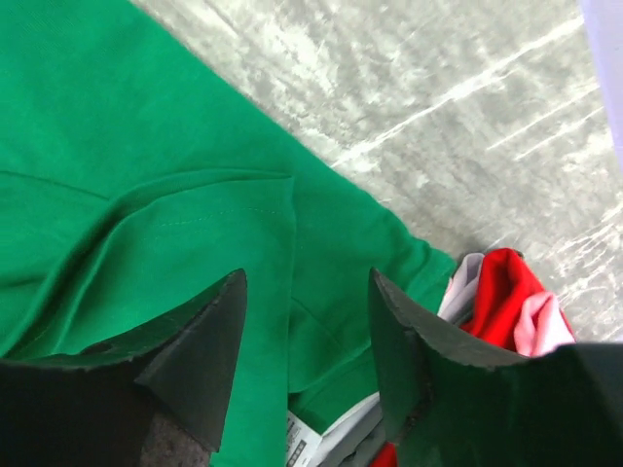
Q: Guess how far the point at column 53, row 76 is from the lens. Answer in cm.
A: Estimated at 13.2 centimeters.
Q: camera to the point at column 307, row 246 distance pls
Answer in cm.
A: I'd estimate 19.5 centimeters.
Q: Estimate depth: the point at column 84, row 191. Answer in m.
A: It's roughly 0.146 meters from the lens.
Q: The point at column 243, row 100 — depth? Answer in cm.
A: I'd estimate 16.1 centimeters.
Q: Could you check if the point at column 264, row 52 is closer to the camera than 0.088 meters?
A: No
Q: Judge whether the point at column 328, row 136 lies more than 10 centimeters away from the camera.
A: Yes
